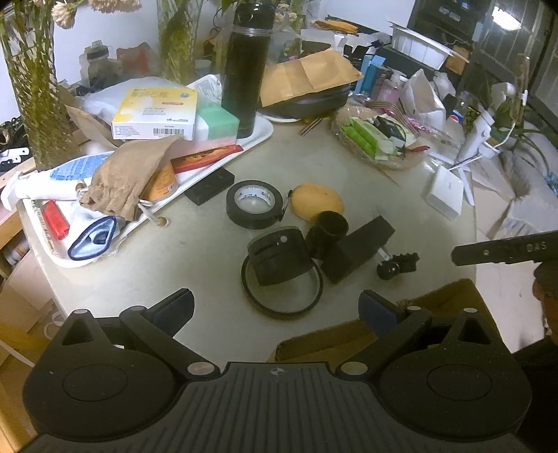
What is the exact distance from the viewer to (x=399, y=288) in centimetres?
30.6

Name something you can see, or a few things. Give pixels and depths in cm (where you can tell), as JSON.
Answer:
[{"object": "mango", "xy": [317, 201], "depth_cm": 31.6}, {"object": "white tray", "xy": [258, 134], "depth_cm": 45.3}, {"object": "pale round table", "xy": [209, 313], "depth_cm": 24.8}, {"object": "thin ring", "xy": [282, 289]}]

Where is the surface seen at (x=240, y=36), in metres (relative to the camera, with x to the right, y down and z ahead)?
(-0.053, -0.291, 0.302)

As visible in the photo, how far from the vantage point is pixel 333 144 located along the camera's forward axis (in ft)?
1.632

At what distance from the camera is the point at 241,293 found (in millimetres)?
269

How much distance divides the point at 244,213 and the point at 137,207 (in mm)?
129

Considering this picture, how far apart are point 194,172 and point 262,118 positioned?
0.660 feet

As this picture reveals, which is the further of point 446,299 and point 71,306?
point 446,299

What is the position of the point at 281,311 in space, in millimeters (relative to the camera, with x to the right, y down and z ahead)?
(6, 82, 263)

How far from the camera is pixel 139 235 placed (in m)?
0.287

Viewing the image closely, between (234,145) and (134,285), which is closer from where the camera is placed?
(134,285)

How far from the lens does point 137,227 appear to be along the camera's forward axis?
0.292 m

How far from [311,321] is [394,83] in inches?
28.15

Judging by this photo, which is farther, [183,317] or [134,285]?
[134,285]

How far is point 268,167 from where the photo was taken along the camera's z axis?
0.409 meters

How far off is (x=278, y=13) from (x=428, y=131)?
520mm

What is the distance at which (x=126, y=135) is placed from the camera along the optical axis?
10.89 inches

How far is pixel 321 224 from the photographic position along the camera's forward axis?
29.5 cm
